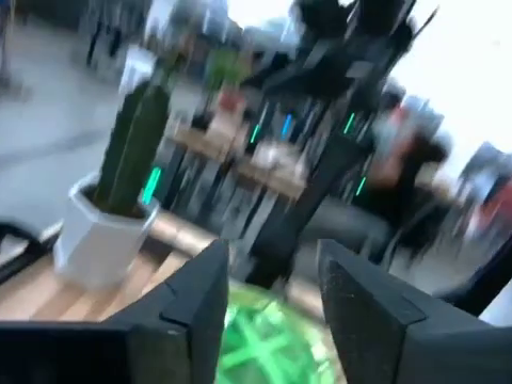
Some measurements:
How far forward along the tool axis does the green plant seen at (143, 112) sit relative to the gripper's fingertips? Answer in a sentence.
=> The approach-axis offset between the TCP and the green plant seen at (143, 112) is 40.6 centimeters.
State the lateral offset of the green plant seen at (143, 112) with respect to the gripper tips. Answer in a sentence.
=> With respect to the gripper tips, the lateral displacement of the green plant seen at (143, 112) is 15.9 centimeters left.
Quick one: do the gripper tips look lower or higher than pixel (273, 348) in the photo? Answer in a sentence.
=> The gripper tips are higher in the photo.
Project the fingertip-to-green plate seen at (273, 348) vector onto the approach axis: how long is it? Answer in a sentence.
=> The along-axis distance from the fingertips to the green plate works out to 19.0 centimeters.
